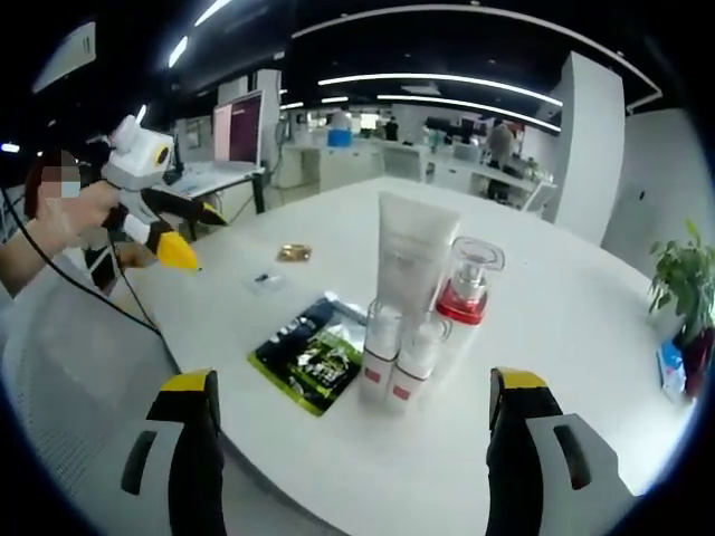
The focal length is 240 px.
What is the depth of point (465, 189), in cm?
205.5
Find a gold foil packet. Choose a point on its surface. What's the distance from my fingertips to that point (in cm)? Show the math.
Where the fingertips would meet: pixel (373, 366), depth ≈ 12.8 cm
Gold foil packet: pixel (292, 251), depth ≈ 47.3 cm
Ahead = object depth - fingertip depth = 47.3 - 12.8 = 34.5 cm
Right of the fingertips ≈ -13.8 cm
Down from the fingertips ≈ -9.2 cm
Straight-line distance = √(ahead² + right² + down²) = √(34.5² + (-13.8)² + (-9.2)²) = 38.3 cm
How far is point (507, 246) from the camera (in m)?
0.54
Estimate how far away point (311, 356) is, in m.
0.26
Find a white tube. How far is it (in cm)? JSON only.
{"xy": [418, 231], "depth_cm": 15.7}
